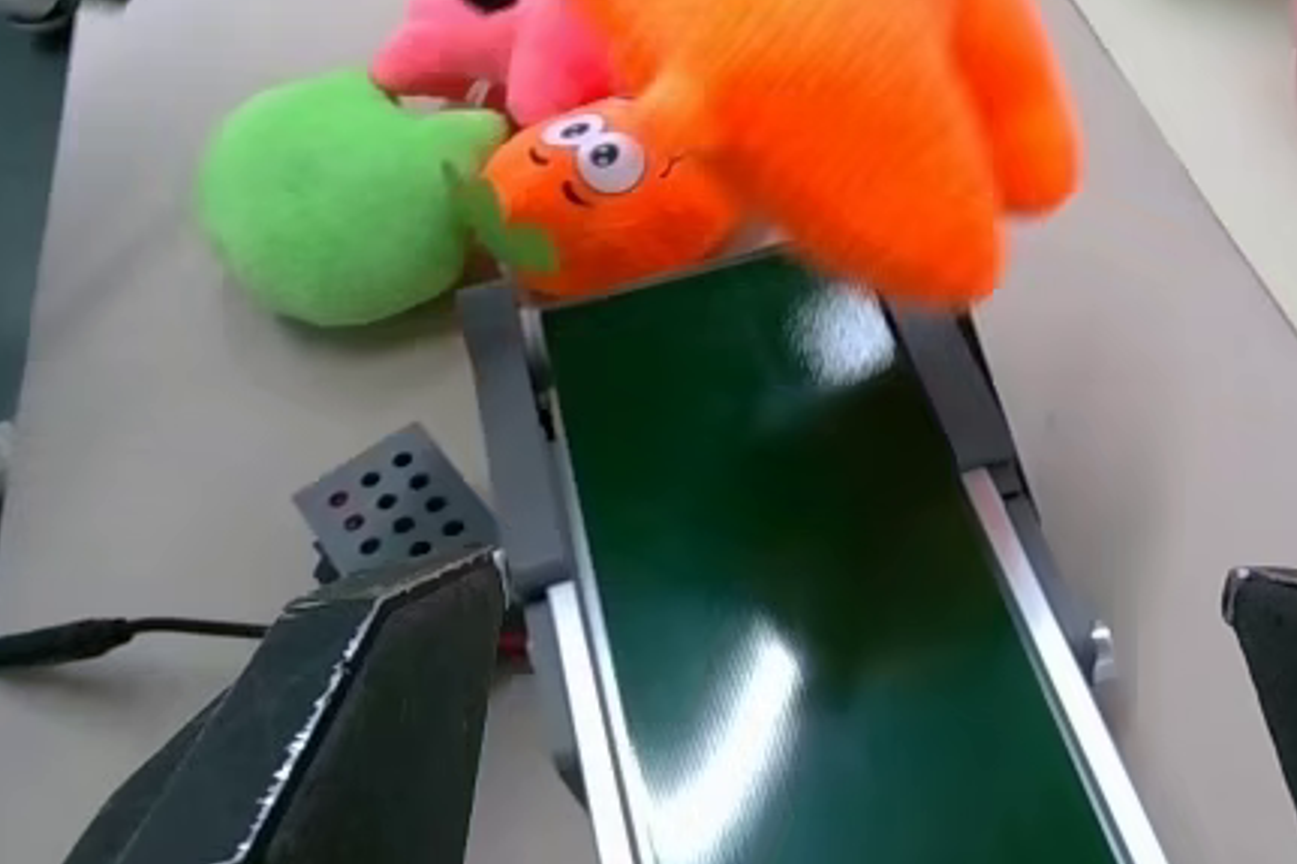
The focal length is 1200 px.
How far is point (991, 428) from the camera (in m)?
0.253
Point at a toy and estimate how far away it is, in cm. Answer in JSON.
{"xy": [877, 109], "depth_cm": 18.1}
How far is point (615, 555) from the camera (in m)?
0.247
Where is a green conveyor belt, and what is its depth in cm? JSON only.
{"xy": [883, 859], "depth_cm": 20.7}
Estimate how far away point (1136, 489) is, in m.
0.313
